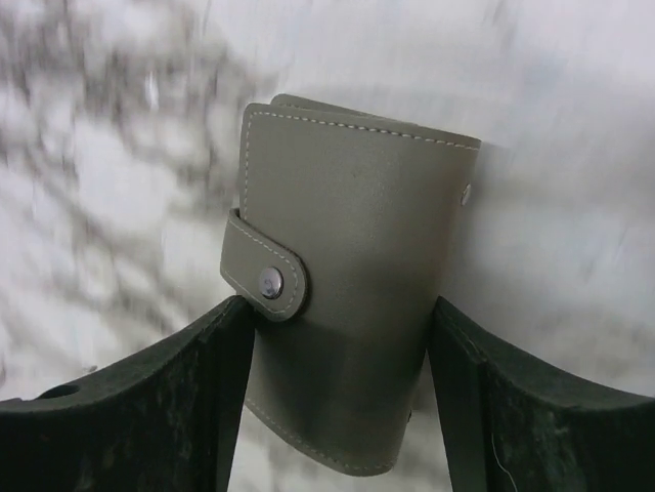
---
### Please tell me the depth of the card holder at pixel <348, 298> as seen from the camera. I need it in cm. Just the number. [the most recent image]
12.2

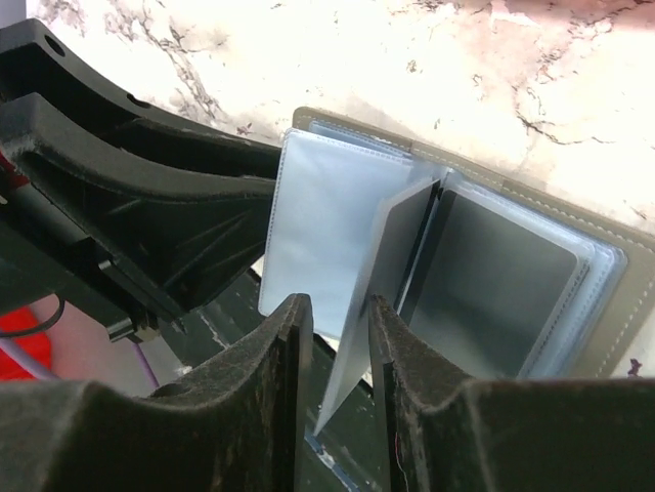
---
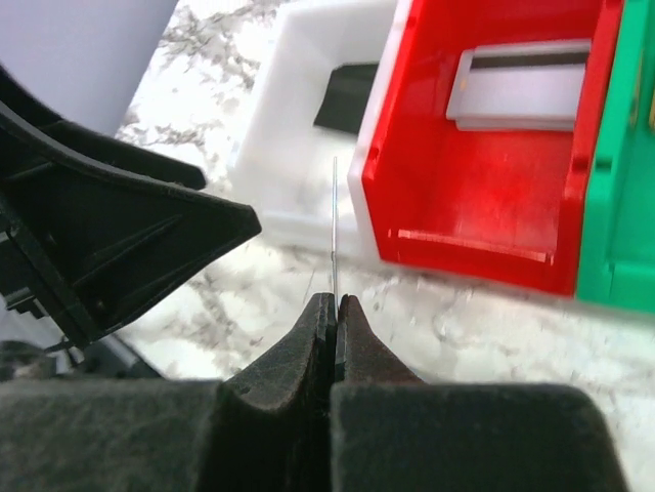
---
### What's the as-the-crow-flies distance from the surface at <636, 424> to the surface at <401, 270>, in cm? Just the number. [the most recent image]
16.7

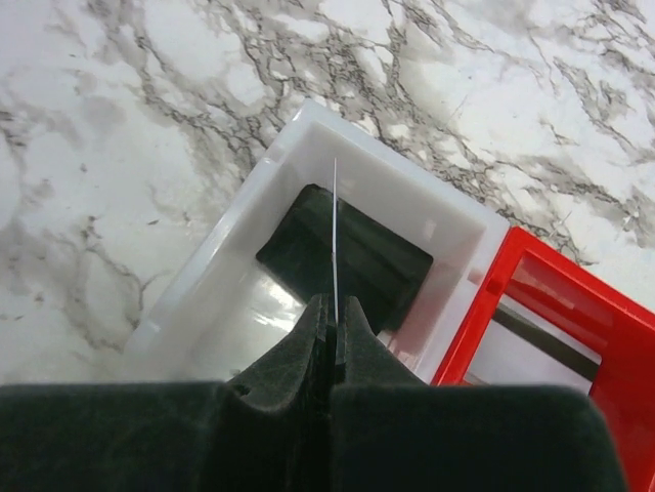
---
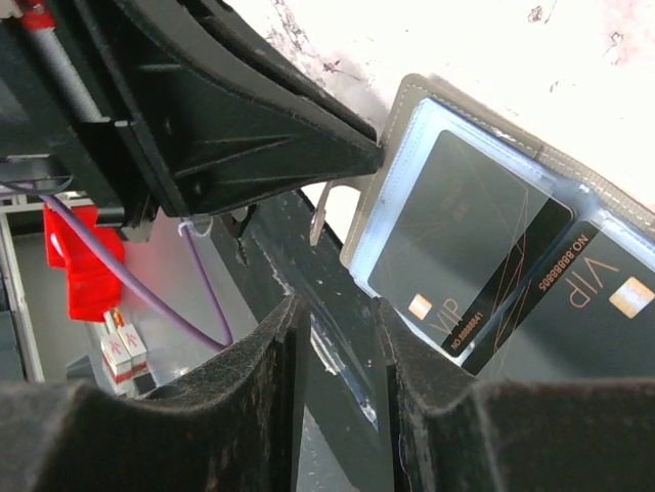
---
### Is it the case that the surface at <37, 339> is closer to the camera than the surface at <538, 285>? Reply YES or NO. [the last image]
NO

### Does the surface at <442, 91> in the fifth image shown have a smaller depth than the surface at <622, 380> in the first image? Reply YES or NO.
NO

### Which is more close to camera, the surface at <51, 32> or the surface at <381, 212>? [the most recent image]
surface at <51, 32>

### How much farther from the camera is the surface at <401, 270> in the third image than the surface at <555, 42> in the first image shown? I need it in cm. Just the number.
20.3

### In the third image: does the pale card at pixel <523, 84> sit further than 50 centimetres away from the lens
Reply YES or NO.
NO

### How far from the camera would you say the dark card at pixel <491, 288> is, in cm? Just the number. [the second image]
15.5

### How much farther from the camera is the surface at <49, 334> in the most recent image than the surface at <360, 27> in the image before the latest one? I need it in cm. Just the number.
176.5

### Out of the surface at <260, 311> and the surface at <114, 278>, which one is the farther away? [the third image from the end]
surface at <260, 311>

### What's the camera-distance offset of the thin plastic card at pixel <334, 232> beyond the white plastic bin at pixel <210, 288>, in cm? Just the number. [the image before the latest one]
5.4

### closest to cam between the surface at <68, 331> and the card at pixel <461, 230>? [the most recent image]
card at pixel <461, 230>

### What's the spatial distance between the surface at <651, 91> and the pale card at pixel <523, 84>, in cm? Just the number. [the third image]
7.4

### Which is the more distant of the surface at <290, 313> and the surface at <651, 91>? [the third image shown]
surface at <290, 313>

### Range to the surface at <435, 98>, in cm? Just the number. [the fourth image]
31.8

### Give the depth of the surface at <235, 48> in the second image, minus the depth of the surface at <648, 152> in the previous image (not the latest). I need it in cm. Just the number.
-7.5

